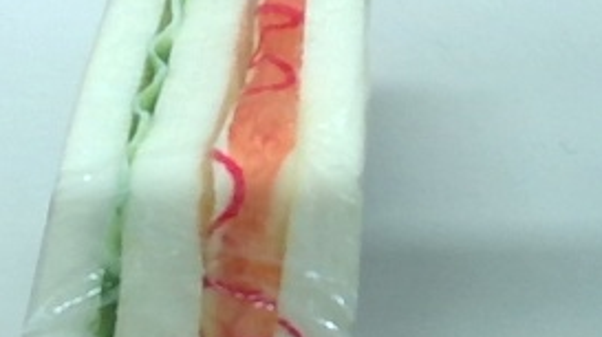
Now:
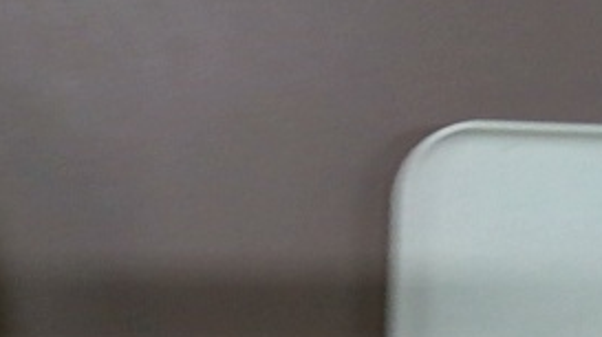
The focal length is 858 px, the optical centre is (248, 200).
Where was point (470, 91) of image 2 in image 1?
out of view
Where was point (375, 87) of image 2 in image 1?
out of view
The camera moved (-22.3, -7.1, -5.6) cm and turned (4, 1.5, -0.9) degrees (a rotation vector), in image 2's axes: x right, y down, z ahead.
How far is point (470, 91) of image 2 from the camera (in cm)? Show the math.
Same point in image 1: out of view, so can't triangulate
Estimated depth ≈ 37.3 cm
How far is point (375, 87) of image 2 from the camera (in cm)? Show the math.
Same point in image 1: out of view, so can't triangulate
Estimated depth ≈ 37.0 cm
